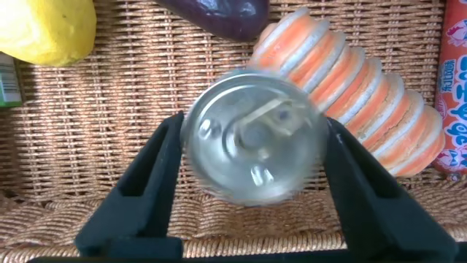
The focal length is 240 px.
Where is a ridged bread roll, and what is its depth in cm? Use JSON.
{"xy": [350, 95], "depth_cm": 14.5}
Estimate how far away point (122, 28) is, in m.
0.172
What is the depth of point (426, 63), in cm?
18.5
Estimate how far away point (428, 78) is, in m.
0.187
